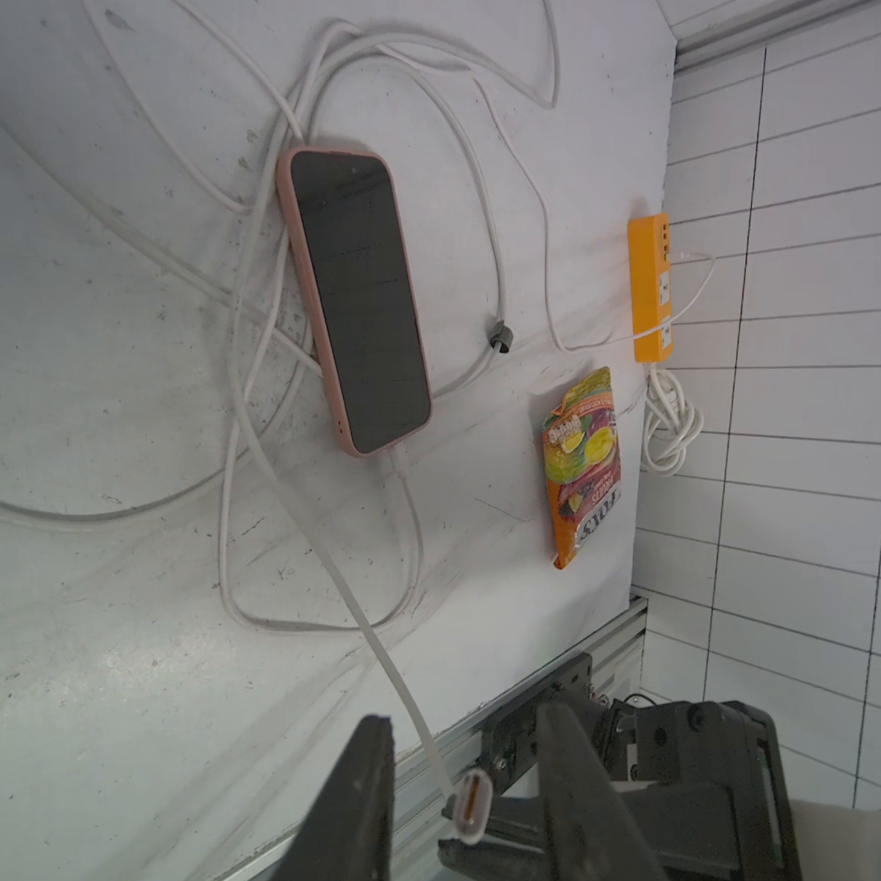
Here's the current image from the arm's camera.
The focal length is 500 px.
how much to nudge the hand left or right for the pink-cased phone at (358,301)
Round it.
Left 2 inches.
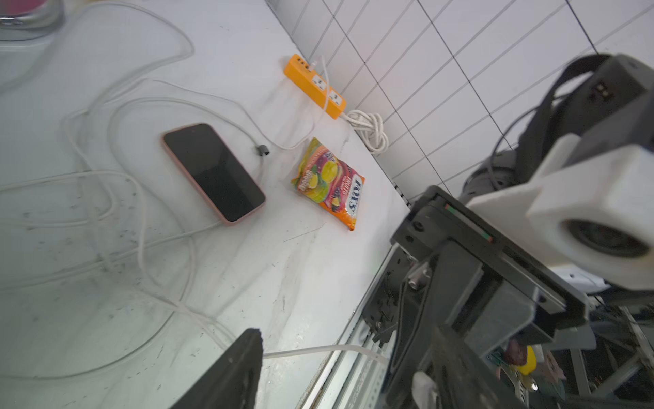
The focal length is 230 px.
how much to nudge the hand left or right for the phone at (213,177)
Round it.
Left 7 inches.
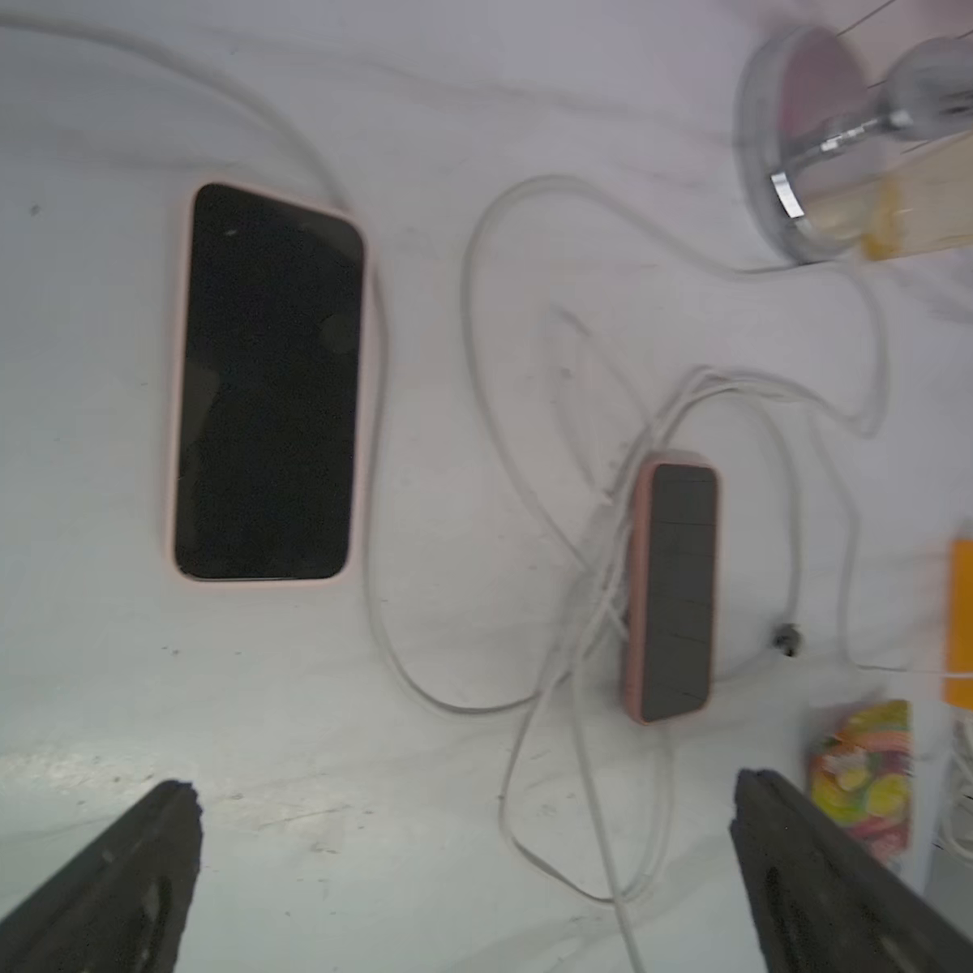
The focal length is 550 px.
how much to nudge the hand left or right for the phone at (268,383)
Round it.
Left 3 inches.
